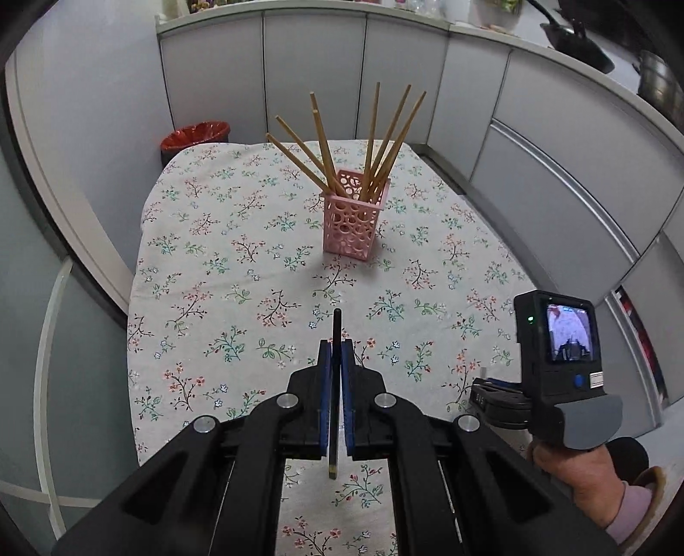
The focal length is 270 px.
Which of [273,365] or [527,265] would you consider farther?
[527,265]

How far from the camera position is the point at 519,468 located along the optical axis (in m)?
0.040

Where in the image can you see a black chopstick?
(336,387)

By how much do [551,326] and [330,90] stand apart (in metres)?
1.151

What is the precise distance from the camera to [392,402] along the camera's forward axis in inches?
2.83

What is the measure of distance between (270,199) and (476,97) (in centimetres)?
98.0

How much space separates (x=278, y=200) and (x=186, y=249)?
18.2cm

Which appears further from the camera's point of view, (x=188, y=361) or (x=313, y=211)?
(x=313, y=211)

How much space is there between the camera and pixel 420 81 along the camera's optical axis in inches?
37.55

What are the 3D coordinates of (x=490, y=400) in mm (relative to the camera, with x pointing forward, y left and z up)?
(165, -115, -93)

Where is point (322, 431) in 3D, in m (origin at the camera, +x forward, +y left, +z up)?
(0.064, 0.005, -0.042)

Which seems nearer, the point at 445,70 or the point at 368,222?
the point at 368,222

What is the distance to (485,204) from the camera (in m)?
0.981

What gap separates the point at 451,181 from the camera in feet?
3.856

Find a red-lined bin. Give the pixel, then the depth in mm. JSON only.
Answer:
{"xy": [195, 137], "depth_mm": 804}

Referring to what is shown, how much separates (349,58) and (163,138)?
2.617 ft

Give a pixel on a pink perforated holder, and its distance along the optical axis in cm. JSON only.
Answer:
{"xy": [353, 214], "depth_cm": 32.5}

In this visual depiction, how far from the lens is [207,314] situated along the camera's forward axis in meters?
0.308

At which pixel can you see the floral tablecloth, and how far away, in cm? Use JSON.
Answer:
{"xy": [220, 275], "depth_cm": 34.7}

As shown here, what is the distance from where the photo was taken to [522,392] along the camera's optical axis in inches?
5.93

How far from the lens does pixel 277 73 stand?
2.616 ft
